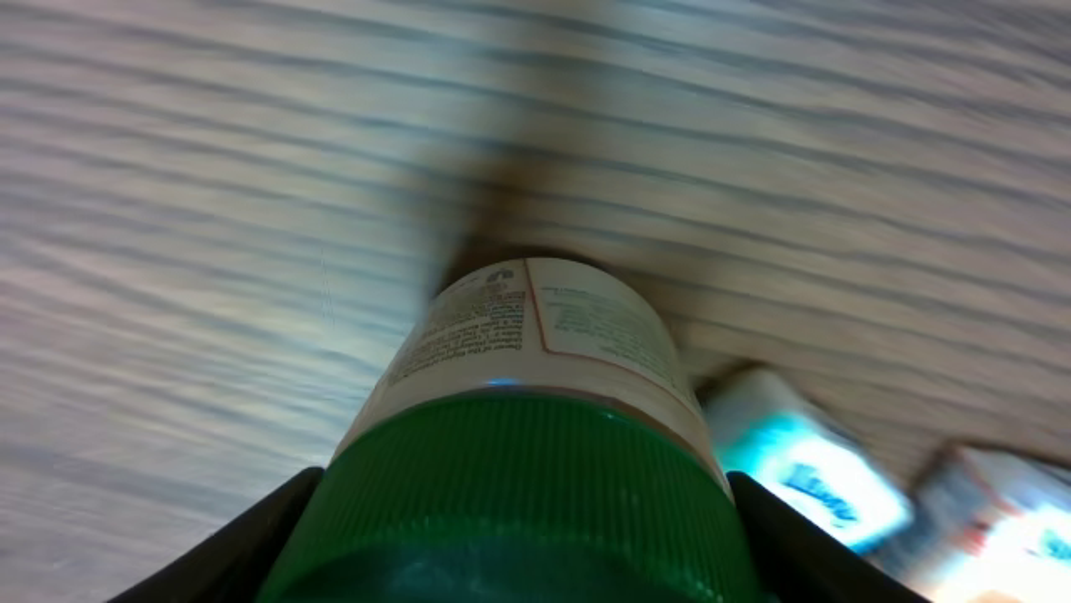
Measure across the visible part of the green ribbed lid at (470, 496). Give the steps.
True size ≈ 5.5 cm
Endpoints: (313, 496), (725, 496)
Size in the image = 725 − 313 = 412 px
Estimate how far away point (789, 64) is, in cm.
11.2
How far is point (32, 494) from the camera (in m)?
0.173
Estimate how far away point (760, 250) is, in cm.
13.1
